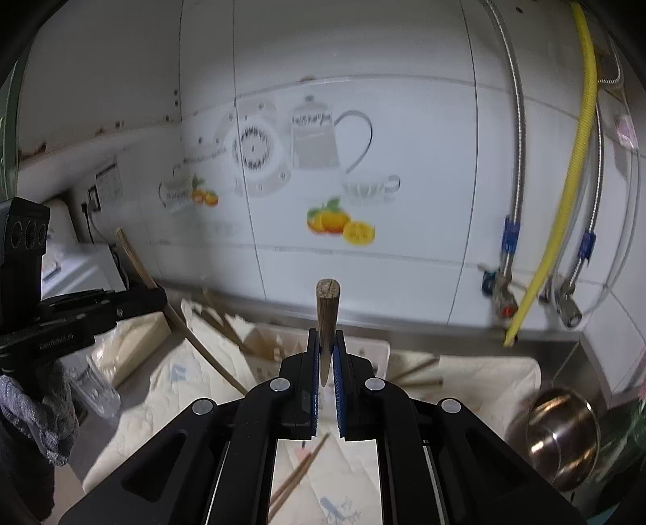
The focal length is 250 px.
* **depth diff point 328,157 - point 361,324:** -10 cm
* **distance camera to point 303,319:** 42 cm
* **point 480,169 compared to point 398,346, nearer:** point 480,169
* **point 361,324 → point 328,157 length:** 26 cm
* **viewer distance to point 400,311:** 39 cm
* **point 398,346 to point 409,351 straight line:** 2 cm
